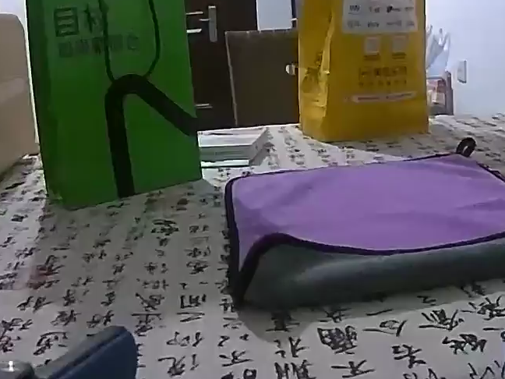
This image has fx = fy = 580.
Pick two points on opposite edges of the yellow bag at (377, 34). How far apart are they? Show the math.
Real span ≈ 19.4 cm
Endpoints: (297, 36), (424, 33)
Span in pixels = √((424 - 297)² + (36 - 33)²) = 127 px
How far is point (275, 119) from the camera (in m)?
1.576
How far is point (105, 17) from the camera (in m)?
0.572
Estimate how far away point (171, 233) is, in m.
0.501
